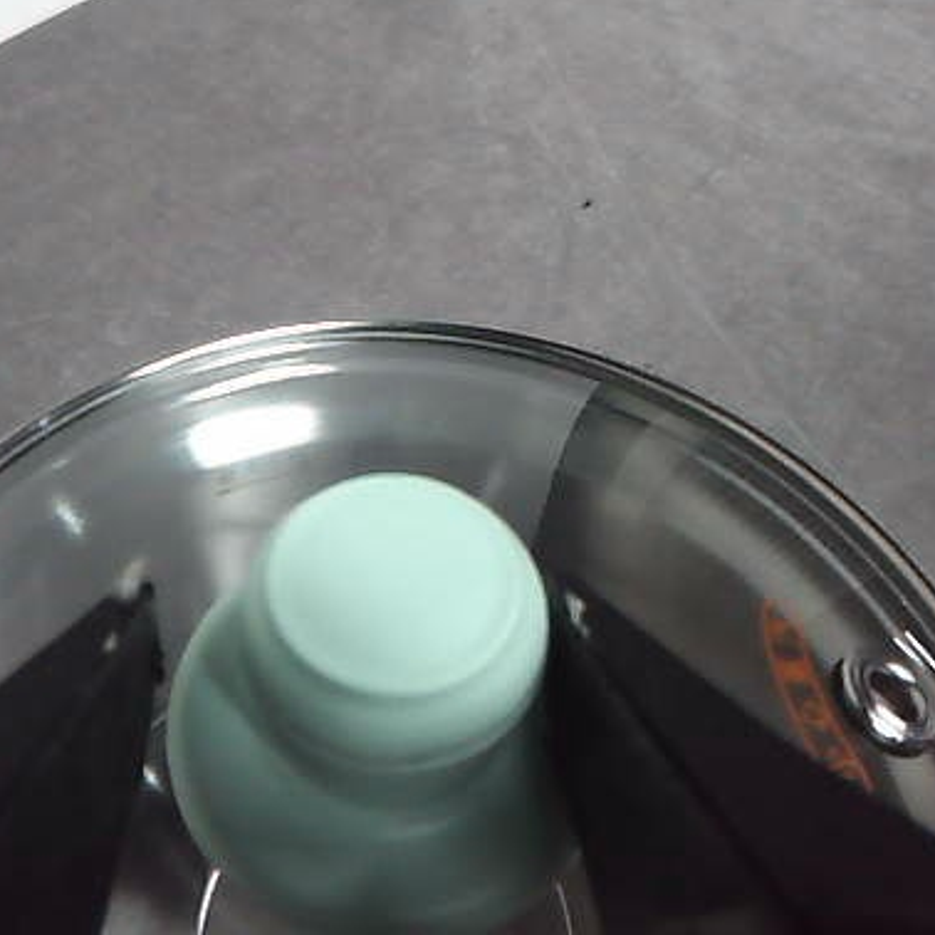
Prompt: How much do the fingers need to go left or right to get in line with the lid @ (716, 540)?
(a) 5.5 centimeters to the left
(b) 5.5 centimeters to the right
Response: (b) 5.5 centimeters to the right

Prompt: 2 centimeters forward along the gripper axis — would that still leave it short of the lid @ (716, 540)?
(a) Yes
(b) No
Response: (a) Yes

